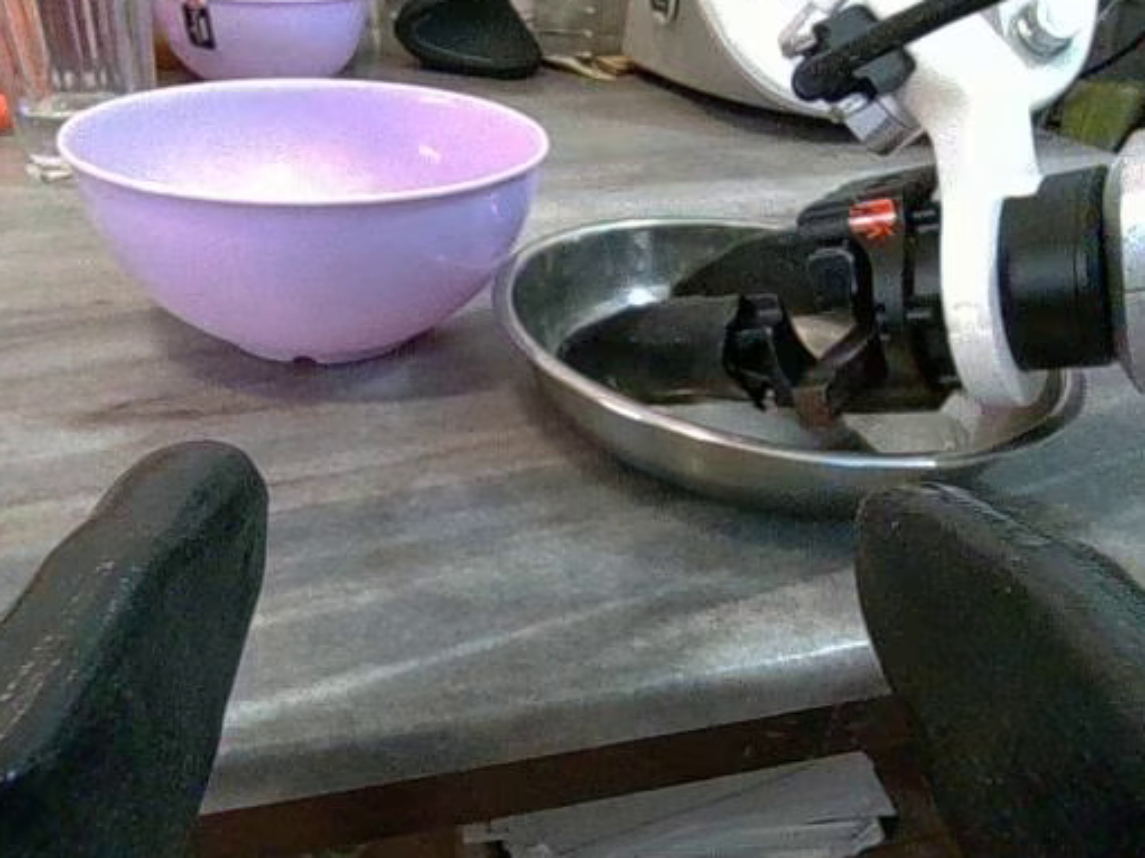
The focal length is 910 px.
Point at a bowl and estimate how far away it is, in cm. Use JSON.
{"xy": [314, 220], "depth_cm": 21.6}
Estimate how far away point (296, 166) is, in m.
0.33
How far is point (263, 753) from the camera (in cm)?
16.2
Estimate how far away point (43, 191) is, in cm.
40.0
